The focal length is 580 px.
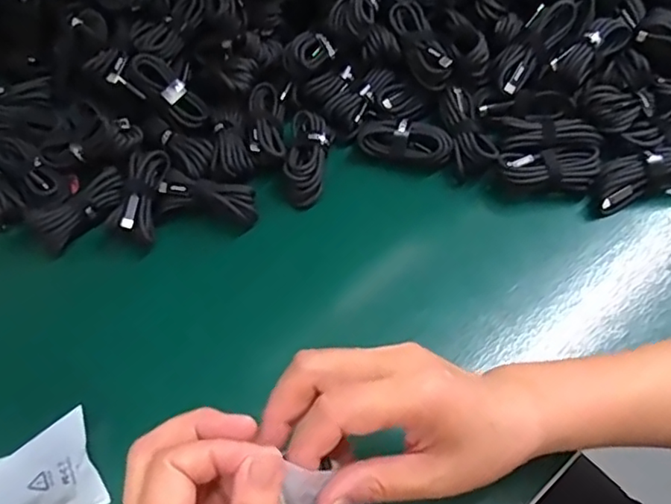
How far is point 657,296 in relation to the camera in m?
0.423

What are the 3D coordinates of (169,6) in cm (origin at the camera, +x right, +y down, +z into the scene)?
(-14.0, -20.8, 48.8)

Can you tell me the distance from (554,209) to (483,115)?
9.7 cm

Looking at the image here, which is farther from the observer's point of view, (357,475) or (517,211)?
(517,211)

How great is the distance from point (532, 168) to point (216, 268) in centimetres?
26.0

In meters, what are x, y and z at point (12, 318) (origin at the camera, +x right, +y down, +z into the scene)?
(-0.229, 0.047, 0.409)

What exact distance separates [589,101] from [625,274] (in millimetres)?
141

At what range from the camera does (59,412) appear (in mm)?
399

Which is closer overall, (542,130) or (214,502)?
(214,502)

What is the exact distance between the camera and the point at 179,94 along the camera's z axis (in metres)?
0.474

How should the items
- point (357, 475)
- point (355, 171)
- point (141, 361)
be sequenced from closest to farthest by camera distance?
point (357, 475)
point (141, 361)
point (355, 171)

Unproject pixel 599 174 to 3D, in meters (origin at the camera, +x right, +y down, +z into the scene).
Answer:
(0.207, -0.060, 0.451)

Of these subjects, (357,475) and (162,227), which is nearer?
(357,475)

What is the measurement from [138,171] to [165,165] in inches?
0.85

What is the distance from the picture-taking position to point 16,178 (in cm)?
45.7

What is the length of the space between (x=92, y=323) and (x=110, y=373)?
4.0 centimetres

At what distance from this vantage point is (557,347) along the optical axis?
40.5 cm

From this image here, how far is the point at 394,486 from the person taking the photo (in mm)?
252

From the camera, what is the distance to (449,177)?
475 mm

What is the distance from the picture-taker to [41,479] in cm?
34.4

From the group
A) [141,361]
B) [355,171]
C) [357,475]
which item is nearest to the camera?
[357,475]

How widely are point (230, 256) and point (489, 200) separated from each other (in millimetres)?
215

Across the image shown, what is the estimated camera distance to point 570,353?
0.404 meters
